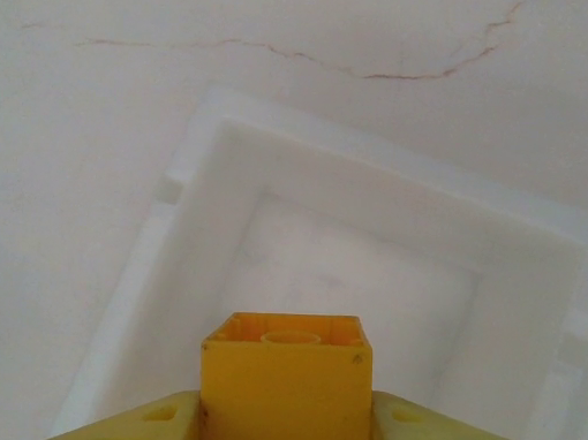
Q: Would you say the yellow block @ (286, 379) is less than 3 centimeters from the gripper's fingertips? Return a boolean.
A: True
